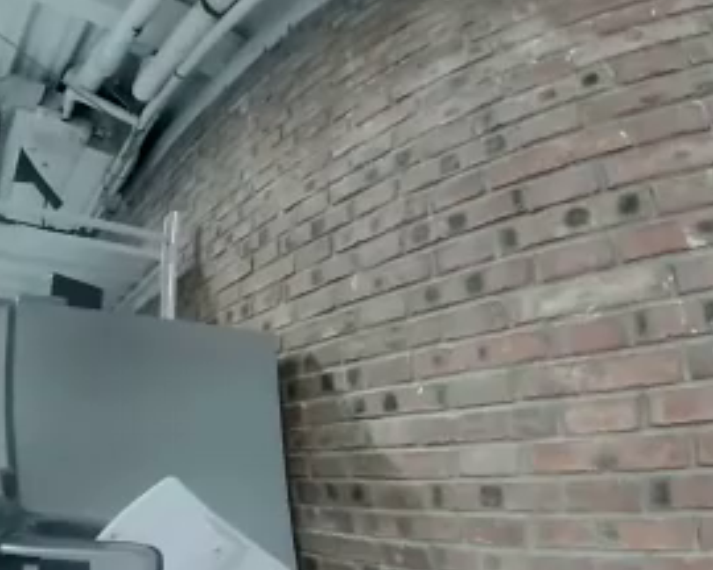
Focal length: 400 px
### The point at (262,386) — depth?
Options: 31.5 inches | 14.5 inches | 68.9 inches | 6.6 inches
31.5 inches

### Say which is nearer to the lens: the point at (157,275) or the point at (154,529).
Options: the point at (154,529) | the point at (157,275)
the point at (154,529)

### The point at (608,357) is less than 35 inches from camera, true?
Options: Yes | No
Yes

